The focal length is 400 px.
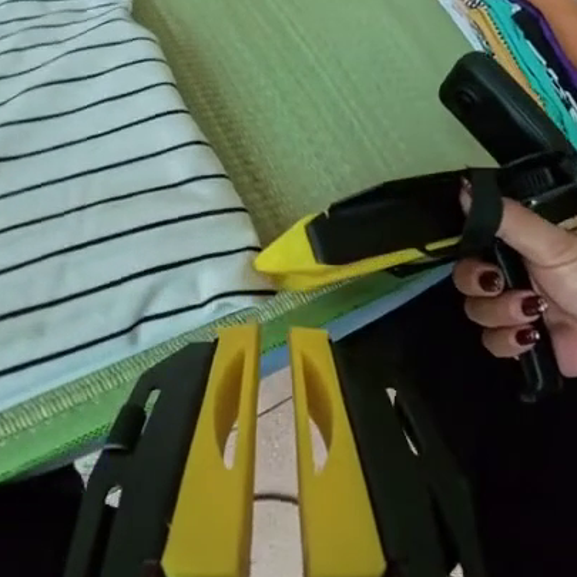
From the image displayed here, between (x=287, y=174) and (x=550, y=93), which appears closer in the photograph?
(x=287, y=174)

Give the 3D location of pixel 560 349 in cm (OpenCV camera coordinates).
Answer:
(14.2, 2.7, 18.0)

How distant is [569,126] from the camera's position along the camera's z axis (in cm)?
46.6

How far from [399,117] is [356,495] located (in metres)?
0.341

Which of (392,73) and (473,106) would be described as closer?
(473,106)

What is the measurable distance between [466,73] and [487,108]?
23 millimetres

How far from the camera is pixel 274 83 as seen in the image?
28.4 cm

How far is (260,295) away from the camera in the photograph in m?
0.186

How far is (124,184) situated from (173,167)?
0.024 m

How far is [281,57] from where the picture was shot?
0.298 meters

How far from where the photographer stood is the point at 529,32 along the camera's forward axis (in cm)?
47.1

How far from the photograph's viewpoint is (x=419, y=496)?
0.226 ft

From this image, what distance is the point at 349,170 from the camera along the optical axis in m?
0.285

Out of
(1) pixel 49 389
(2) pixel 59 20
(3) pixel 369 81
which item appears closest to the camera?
(1) pixel 49 389

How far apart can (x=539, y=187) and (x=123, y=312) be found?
0.202m

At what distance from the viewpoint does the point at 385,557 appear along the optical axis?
0.059 metres

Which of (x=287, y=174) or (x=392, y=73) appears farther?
(x=392, y=73)

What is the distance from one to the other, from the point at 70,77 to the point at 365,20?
1.087ft

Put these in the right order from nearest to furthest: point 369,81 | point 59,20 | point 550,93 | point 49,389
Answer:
1. point 49,389
2. point 59,20
3. point 369,81
4. point 550,93

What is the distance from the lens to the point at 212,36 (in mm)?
275

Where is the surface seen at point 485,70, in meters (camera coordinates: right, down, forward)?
(0.108, -0.124, 0.194)

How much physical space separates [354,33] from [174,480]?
42.4 cm

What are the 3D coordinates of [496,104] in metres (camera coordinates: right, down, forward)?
(0.114, -0.105, 0.196)
